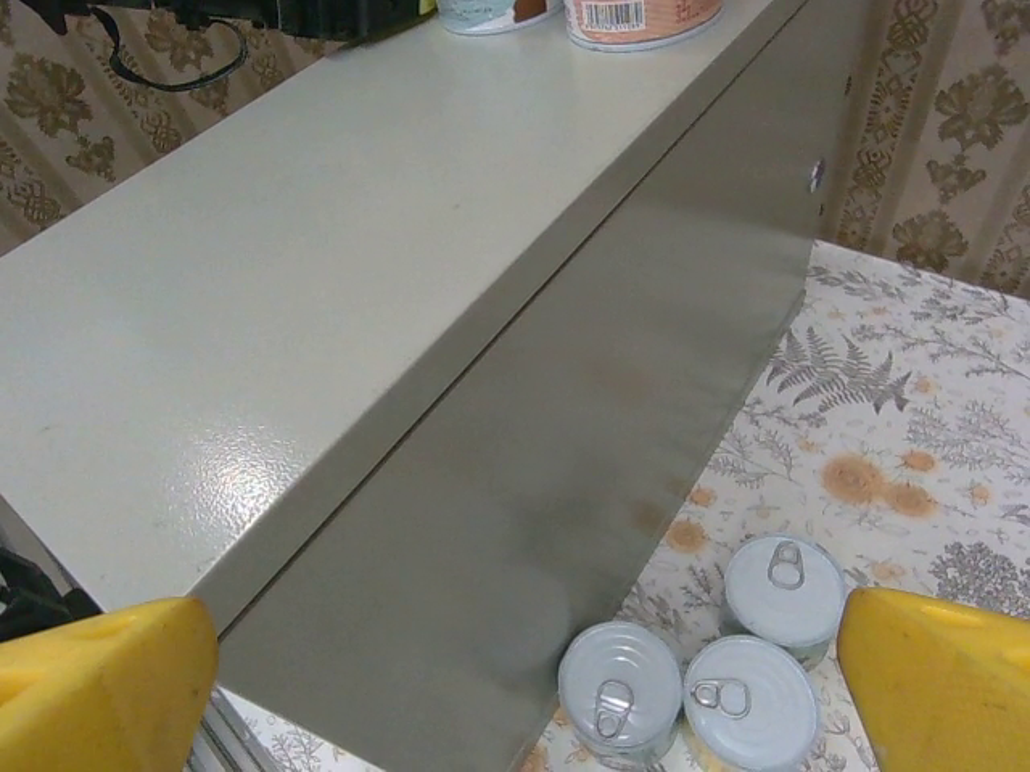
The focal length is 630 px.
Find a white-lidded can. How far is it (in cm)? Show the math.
Pixel: (620, 684)
Endpoints: (560, 697), (681, 697)
Size in the image = 681 − 560 = 121 px
Actual size ≈ 7.2 cm
Depth = focal length × actual size ÷ size in the image = 630 × 7.2 ÷ 121 = 37.5 cm
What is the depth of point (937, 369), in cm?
55.4
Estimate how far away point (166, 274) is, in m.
0.229
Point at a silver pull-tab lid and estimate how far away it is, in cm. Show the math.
Pixel: (784, 571)
Endpoints: (786, 541), (786, 589)
Size in the image = 589 − 541 = 48 px
Actual size ≈ 3.2 cm
Depth = focal length × actual size ÷ size in the image = 630 × 3.2 ÷ 48 = 42.0 cm
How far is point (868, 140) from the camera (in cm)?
60.2
